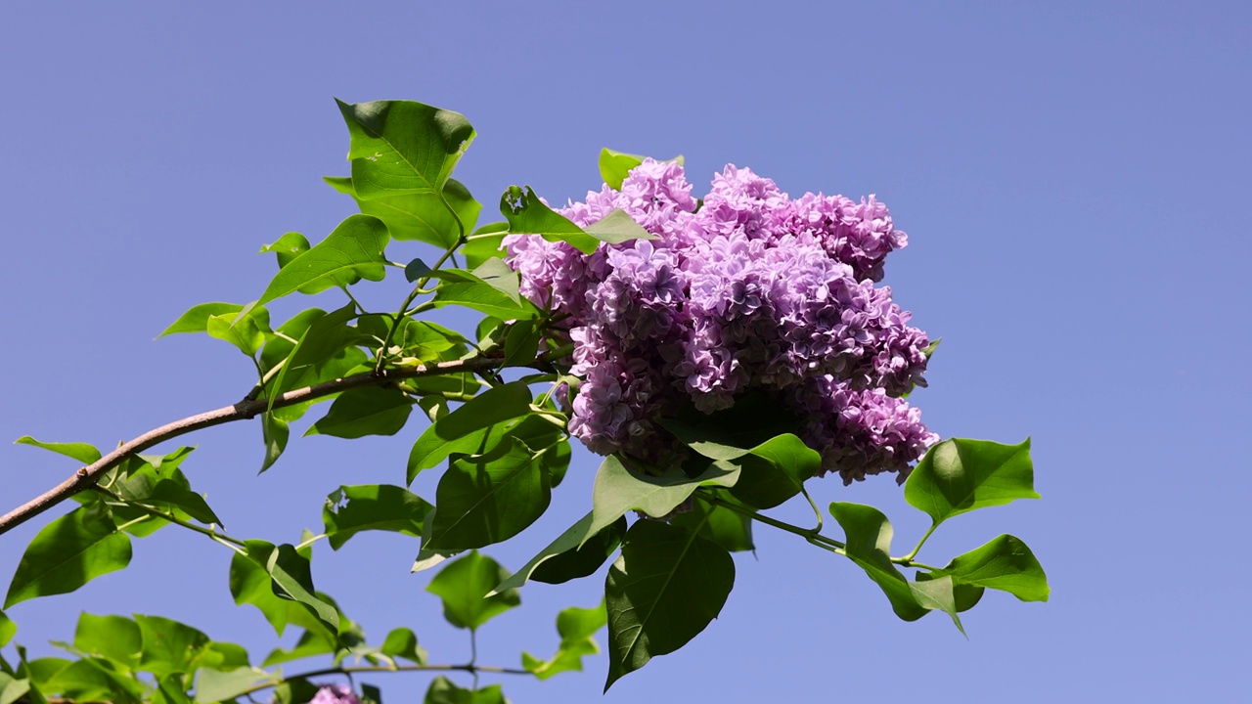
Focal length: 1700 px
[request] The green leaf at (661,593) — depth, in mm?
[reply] 663
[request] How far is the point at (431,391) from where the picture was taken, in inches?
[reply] 30.2
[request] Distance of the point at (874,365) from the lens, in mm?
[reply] 644
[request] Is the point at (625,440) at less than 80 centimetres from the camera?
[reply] yes
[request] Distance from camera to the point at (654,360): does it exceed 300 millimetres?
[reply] yes
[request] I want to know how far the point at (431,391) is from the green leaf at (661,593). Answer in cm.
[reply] 16.4
